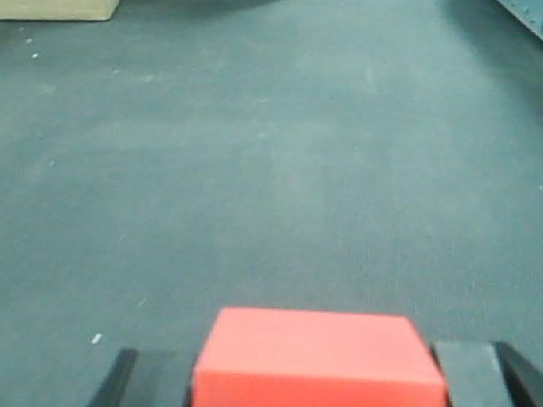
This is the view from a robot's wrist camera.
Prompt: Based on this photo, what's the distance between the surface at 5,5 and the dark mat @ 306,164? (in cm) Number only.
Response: 64.0

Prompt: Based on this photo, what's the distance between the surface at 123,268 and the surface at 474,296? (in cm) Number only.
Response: 26.7

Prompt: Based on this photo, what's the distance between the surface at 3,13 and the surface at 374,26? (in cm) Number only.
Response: 55.7

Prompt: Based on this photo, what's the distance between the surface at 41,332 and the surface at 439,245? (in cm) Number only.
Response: 30.7

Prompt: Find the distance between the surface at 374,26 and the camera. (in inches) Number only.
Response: 41.5

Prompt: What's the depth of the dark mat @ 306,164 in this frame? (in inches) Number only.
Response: 27.7

